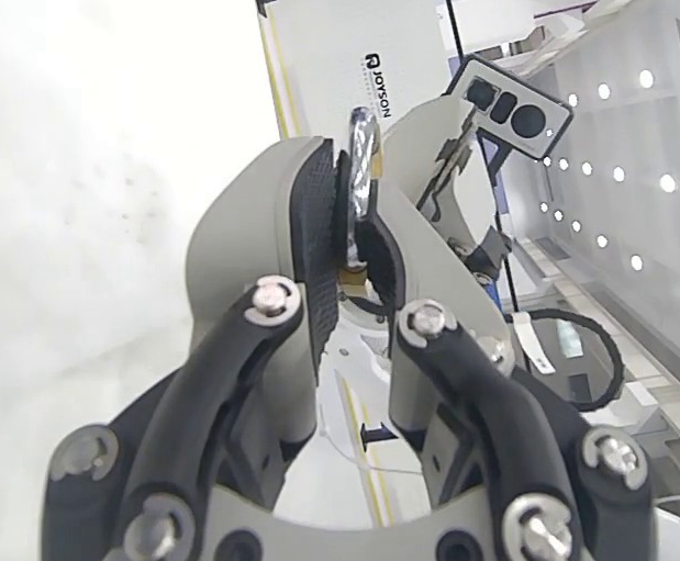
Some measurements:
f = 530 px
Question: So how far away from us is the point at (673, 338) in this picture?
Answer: 6.61 m

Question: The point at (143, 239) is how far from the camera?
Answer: 0.38 m

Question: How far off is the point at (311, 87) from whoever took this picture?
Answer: 2.33 m

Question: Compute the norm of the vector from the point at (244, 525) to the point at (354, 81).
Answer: 2.37 m

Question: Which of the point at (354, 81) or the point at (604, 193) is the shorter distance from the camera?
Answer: the point at (354, 81)

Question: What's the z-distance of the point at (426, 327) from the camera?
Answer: 0.11 m

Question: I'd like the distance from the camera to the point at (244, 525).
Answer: 0.08 m

